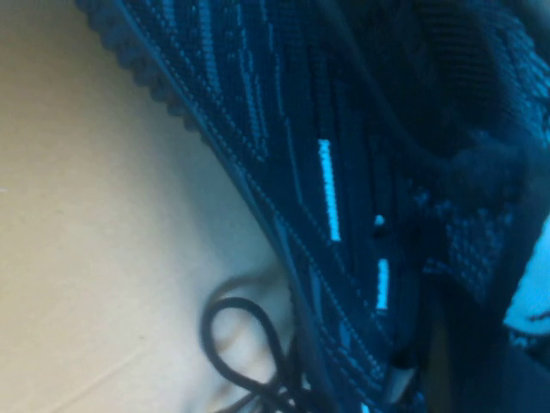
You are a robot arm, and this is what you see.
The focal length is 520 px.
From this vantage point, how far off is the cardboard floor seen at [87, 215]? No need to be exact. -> 20 cm
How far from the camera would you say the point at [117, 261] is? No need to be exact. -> 20 cm
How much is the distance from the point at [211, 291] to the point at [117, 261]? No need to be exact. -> 4 cm
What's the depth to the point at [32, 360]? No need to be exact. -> 19 cm
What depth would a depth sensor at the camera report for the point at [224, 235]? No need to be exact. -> 22 cm
